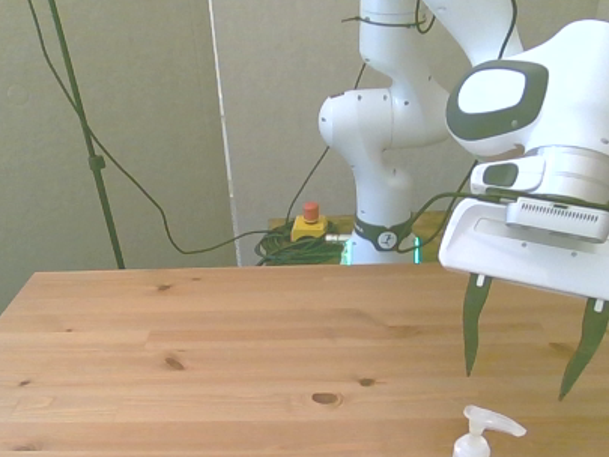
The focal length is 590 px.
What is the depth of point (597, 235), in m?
0.534
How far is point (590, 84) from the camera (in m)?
0.523
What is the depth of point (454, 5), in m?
0.689
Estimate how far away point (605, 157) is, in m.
0.520
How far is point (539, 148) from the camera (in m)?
0.544
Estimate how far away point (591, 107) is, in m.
0.522
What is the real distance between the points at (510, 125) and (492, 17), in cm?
21.6
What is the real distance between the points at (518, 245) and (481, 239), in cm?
3.3
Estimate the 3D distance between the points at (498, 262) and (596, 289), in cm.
8.7
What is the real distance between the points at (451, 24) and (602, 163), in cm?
30.0
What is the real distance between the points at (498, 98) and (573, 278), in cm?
18.4
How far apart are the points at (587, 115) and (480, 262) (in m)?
0.157
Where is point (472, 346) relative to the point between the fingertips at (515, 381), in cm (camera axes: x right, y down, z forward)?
-3.8, -3.2, 0.6
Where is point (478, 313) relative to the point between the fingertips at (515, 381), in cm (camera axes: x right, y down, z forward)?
-3.2, -6.4, 0.7
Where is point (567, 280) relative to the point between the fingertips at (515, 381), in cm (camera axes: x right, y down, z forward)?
3.9, -9.5, -2.4
